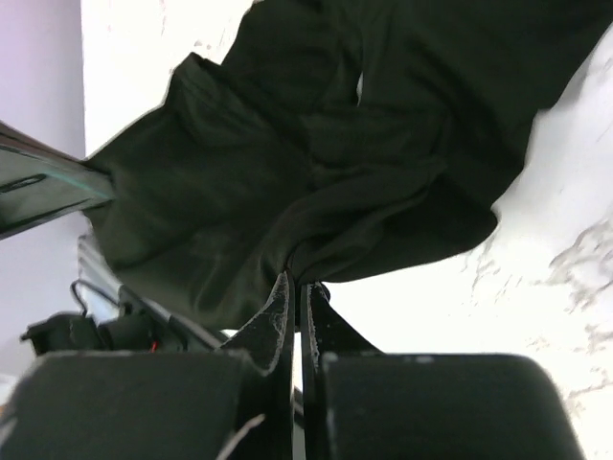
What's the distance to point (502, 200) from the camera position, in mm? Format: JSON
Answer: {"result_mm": 218}
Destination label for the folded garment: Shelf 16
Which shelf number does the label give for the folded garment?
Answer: The label gives shelf 16.
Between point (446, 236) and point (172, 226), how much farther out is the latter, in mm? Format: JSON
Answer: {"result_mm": 38}
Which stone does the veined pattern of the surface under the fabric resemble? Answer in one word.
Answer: Marble
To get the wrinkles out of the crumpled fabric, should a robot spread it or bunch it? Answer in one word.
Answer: Spread
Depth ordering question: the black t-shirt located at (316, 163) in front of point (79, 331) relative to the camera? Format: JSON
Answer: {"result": true}
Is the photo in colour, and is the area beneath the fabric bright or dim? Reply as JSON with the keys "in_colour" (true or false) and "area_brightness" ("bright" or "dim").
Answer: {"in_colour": true, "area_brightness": "bright"}
